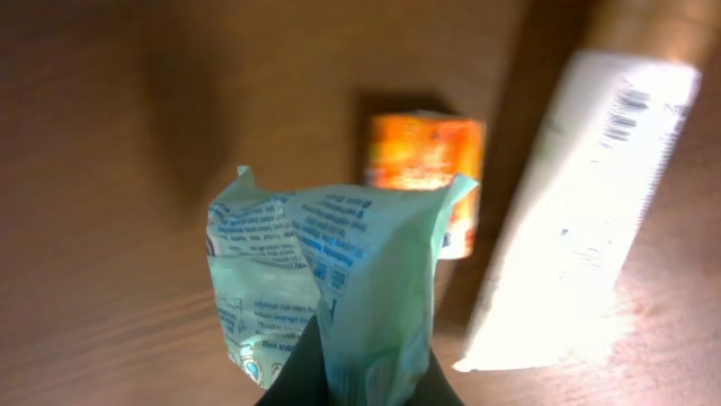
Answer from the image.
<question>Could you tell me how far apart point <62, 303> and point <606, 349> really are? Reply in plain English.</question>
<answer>The 3D distance between point <62, 303> and point <606, 349> comes to 37.4 cm.</answer>
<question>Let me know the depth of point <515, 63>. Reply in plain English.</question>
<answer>The distance between the lens and point <515, 63> is 20.1 cm.</answer>
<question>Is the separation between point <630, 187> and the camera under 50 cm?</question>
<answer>Yes.</answer>
